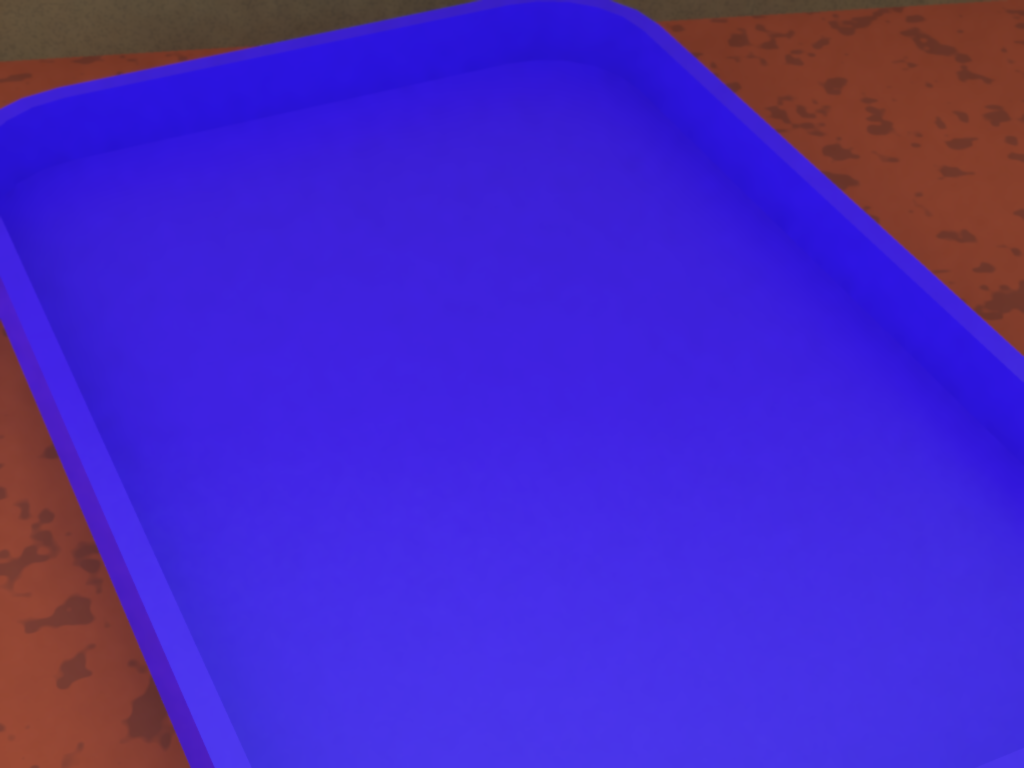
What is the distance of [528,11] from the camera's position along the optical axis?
389 mm

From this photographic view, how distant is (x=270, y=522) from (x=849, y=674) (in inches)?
3.60

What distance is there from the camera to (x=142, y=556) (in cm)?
25.7

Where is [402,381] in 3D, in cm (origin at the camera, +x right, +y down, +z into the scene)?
(-1.9, 0.0, 31.0)

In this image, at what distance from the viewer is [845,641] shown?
26.6 cm

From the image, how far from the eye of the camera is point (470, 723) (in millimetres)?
253

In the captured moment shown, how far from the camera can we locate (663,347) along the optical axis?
1.046ft

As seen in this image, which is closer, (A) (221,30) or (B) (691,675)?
(B) (691,675)

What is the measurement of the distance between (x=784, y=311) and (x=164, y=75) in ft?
0.43

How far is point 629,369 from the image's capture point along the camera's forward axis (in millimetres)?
314

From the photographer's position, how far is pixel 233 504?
0.29 m

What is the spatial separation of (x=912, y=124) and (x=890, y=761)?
0.578 feet

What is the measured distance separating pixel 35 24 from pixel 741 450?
193mm

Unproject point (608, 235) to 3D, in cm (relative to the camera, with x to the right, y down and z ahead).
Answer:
(1.8, -2.8, 34.5)

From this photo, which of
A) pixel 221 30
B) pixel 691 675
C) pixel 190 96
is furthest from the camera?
pixel 221 30

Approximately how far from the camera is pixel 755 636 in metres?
0.27

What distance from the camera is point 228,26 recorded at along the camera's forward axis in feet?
1.32

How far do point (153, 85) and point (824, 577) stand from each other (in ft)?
0.56

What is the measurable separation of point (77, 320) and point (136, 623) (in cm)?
7.8

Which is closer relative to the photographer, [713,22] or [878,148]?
[878,148]

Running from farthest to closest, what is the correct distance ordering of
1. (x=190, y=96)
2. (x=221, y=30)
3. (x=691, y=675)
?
(x=221, y=30), (x=190, y=96), (x=691, y=675)

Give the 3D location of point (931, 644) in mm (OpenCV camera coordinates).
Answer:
(62, 38, 266)

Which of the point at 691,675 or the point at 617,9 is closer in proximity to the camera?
the point at 691,675
